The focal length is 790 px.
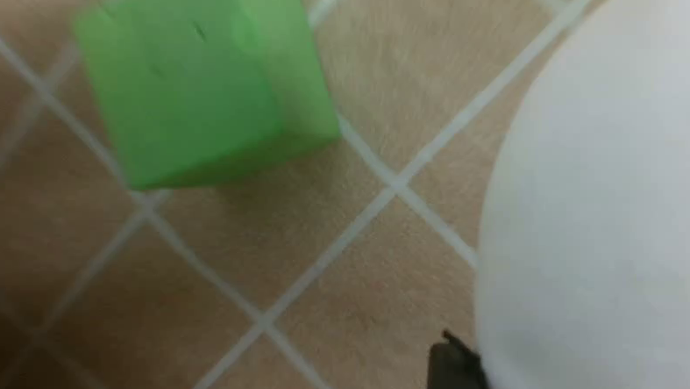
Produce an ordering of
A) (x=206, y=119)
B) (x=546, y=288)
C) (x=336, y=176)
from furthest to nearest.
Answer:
1. (x=336, y=176)
2. (x=206, y=119)
3. (x=546, y=288)

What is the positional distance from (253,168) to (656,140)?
0.357ft

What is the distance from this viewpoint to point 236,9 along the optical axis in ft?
0.47

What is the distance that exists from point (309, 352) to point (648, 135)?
0.401 feet

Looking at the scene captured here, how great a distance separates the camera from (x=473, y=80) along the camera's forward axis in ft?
0.56

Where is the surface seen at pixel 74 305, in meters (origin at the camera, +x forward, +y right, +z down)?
(0.208, -0.070, 0.029)

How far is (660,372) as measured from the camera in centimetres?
8.1

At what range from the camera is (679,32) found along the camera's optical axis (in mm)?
88

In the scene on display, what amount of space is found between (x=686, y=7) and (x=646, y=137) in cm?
1.7

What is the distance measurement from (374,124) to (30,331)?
0.359ft

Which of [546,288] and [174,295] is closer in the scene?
[546,288]

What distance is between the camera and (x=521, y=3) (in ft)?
0.54

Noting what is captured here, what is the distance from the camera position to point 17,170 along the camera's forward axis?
20.9 centimetres

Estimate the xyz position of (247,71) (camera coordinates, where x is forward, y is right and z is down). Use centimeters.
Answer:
(14.7, -1.8, -2.3)

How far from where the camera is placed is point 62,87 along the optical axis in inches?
7.93

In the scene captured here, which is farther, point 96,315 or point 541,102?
point 96,315

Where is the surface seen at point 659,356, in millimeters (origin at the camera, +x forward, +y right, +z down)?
(82, 33, 17)

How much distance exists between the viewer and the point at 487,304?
0.327 ft

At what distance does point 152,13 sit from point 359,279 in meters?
0.07

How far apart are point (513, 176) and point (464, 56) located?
0.253 ft

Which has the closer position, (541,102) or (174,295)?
(541,102)

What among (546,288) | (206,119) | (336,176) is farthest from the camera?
(336,176)

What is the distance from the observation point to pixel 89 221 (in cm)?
20.4
